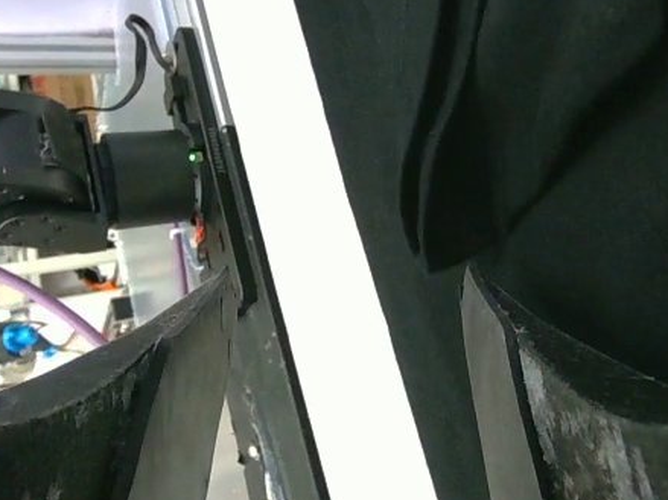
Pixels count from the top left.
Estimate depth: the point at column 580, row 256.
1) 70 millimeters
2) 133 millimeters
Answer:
2
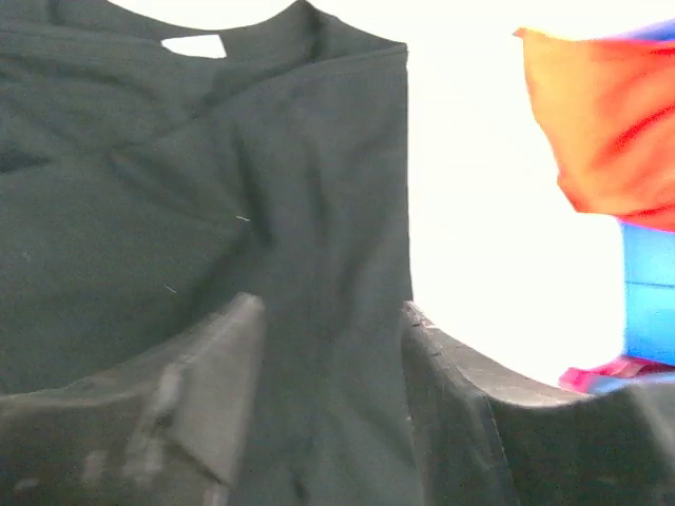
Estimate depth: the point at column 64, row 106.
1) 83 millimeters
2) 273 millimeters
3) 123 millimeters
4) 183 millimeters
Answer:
4
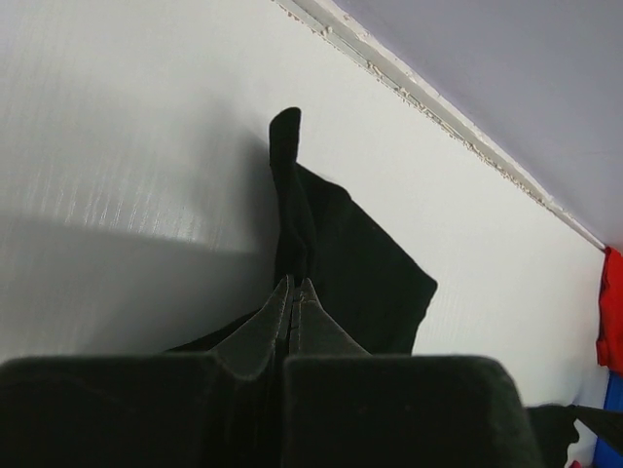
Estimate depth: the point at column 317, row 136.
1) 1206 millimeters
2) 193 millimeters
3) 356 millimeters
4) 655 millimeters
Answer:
2
